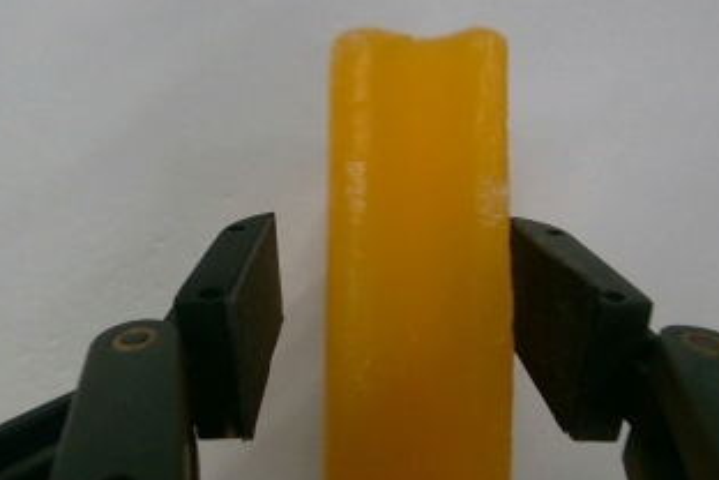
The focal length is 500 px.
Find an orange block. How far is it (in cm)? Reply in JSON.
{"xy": [418, 294], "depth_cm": 7.5}
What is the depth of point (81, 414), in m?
0.060
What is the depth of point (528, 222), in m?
0.101
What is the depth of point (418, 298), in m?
0.075
